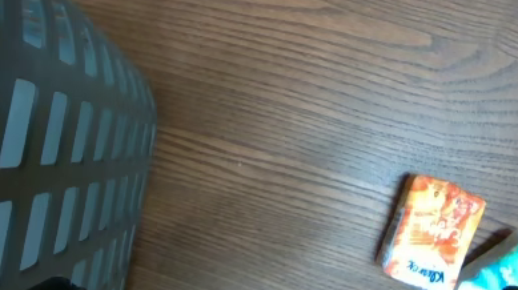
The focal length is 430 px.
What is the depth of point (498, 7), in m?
0.33
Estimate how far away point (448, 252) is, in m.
0.30
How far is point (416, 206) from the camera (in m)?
0.31
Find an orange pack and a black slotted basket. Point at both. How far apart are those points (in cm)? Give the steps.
Orange pack: at (440, 210), depth ≈ 30.5 cm
Black slotted basket: at (1, 181), depth ≈ 12.6 cm
Difference across the image ≈ 19.4 cm
Depth difference = 30.5 - 12.6 = 17.9 cm
Total distance = √(difference across the image² + depth difference²) = √(19.4² + 17.9²) = 26.4 cm
